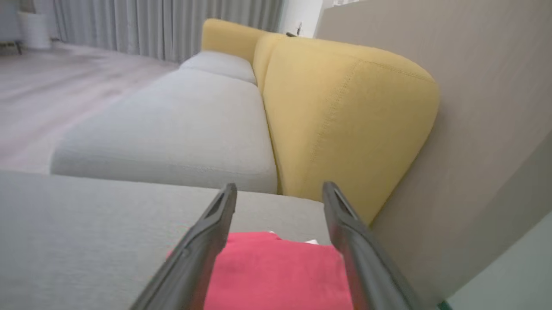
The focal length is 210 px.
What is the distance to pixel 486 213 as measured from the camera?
42.2 centimetres

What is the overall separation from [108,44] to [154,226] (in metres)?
3.811

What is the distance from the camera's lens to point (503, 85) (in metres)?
0.396

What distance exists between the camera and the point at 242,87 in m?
1.202

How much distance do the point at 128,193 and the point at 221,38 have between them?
252.3 centimetres

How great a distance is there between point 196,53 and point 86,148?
10.460 ft

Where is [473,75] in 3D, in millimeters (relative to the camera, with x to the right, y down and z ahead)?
(439, -216, 453)

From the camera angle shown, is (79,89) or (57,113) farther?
(79,89)

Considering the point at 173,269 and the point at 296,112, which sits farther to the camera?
the point at 296,112

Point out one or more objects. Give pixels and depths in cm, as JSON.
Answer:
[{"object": "red cloth", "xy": [276, 267], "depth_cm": 21.9}]

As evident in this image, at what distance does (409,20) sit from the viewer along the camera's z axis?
0.646 meters

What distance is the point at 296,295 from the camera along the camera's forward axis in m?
0.204

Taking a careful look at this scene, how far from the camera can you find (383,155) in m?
0.524

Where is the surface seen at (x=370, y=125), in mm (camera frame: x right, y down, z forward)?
(212, -105, 476)

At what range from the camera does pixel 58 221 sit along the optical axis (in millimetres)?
271

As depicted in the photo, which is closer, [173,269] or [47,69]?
[173,269]

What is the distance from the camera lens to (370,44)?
0.844m

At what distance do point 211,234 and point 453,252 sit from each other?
63.1cm
